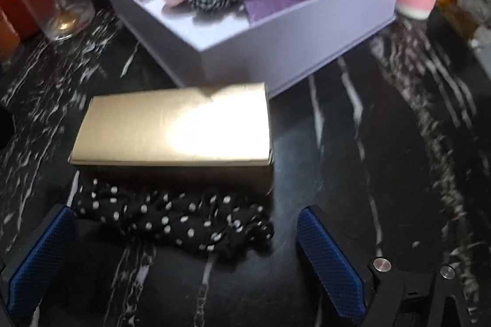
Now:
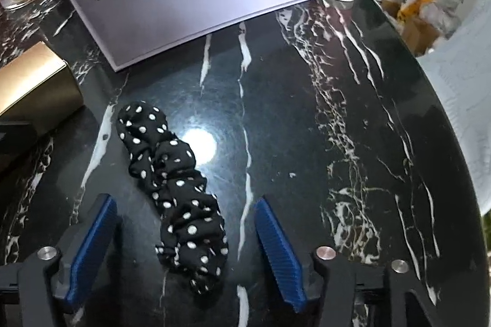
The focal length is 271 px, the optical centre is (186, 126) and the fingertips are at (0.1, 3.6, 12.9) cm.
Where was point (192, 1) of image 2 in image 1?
[295, 41]
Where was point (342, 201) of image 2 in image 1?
[454, 262]
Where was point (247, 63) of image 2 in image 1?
[359, 114]
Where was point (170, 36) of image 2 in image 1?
[274, 82]
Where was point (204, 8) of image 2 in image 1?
[306, 47]
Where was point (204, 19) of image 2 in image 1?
[306, 59]
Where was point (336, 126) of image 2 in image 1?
[446, 182]
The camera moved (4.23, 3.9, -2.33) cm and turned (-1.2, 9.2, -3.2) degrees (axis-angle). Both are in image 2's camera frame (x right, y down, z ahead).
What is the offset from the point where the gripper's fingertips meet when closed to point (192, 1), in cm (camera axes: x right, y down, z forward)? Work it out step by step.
Match in image 1: (295, 41)
Lens distortion: too large to triangulate
Estimated depth: about 18.1 cm
Right of the camera: about 0.4 cm
Down from the camera: about -9.1 cm
From the fingertips = (right, down, depth) - fingertips = (0.4, -9.1, 18.1) - (0.1, 3.6, 12.9) = (0.3, -12.7, 5.2) cm
Between the fingers? no
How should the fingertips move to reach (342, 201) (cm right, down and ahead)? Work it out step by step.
Match in image 1: (454, 262)
Lens distortion: too large to triangulate
Estimated depth: about 12.1 cm
Right of the camera: about 8.1 cm
Down from the camera: about 3.9 cm
From the fingertips = (right, down, depth) - fingertips = (8.1, 3.9, 12.1) - (0.1, 3.6, 12.9) = (8.0, 0.3, -0.8) cm
Between the fingers? no
